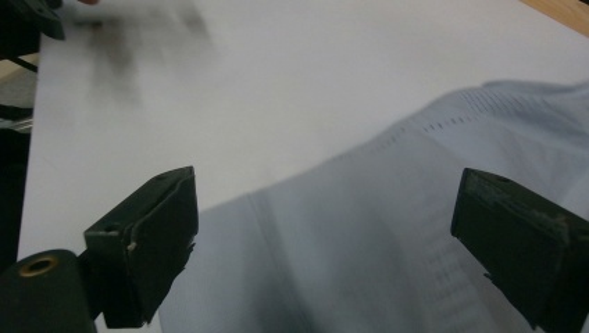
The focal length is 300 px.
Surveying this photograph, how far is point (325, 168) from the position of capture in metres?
0.217

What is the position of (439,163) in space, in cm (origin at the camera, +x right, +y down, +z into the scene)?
(9.6, -0.2, 19.8)

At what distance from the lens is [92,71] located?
0.971 feet

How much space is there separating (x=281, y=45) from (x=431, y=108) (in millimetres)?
162

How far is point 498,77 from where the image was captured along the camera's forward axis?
0.266 metres

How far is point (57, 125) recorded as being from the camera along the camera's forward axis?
255 millimetres

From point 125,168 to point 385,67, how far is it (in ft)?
0.779

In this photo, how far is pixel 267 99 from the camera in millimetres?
263

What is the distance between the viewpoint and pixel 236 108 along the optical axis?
0.258 meters

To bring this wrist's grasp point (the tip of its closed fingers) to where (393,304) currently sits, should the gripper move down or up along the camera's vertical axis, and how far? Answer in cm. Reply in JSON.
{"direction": "down", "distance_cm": 6.4}

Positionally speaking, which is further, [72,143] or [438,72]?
[438,72]

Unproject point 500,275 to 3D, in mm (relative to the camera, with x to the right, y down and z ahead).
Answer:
(50, 27, 73)

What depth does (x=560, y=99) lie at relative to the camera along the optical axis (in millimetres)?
247

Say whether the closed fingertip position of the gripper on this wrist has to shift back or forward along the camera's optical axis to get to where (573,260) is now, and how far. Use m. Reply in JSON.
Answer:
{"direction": "back", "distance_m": 0.055}

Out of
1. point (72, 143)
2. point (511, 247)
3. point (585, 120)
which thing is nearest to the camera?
point (511, 247)

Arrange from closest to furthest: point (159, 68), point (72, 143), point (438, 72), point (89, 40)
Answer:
point (72, 143), point (438, 72), point (159, 68), point (89, 40)

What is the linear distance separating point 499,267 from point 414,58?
10.04 inches

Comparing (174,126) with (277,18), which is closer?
(174,126)

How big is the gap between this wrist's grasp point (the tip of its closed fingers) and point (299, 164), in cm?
10.9

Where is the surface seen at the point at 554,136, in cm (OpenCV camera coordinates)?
(18.2, -2.0, 20.8)

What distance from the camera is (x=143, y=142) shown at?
9.45 inches

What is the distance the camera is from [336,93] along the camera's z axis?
263 mm

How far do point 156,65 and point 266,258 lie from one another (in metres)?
0.230

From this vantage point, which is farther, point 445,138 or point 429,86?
point 429,86

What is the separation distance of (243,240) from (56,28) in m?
0.196

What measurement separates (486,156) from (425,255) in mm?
89

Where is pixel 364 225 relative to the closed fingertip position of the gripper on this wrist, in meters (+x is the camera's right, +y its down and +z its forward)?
(0.032, 0.028, 0.062)
